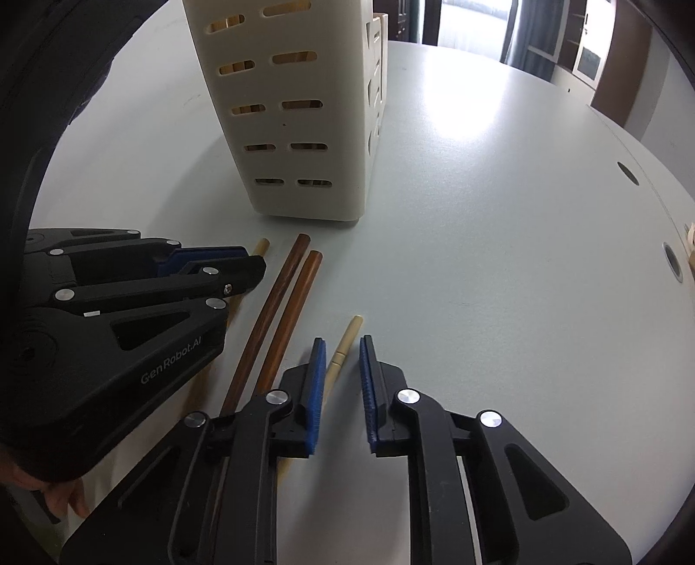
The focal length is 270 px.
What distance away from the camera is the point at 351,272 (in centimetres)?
12.7

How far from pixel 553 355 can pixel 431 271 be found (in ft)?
0.25

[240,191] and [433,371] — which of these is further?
[240,191]

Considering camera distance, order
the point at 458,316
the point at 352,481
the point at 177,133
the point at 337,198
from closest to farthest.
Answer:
the point at 352,481
the point at 458,316
the point at 337,198
the point at 177,133

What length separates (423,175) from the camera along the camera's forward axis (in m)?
0.16

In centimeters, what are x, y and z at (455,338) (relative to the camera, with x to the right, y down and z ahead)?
(4.6, 2.3, 10.7)

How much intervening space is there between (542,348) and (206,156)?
0.875 ft

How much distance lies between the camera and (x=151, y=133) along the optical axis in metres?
0.24

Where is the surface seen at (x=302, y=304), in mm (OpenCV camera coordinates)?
(-21, 9, 122)

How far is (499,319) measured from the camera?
0.356 feet

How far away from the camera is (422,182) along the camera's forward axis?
0.503ft

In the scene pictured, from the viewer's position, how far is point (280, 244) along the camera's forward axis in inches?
5.47

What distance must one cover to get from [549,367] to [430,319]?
0.07m

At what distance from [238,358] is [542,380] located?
5.59 inches

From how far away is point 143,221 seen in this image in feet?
0.51

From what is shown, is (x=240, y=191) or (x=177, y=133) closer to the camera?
(x=240, y=191)

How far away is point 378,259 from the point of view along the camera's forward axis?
0.13 m

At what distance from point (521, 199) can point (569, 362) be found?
109 mm

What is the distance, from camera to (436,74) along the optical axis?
0.907 feet

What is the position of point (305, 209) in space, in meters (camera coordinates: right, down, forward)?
(-0.024, -0.041, 0.144)

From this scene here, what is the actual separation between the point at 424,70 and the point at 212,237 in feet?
1.21

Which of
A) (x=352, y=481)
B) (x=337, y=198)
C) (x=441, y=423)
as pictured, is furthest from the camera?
(x=337, y=198)

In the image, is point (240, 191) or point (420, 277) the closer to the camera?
point (420, 277)
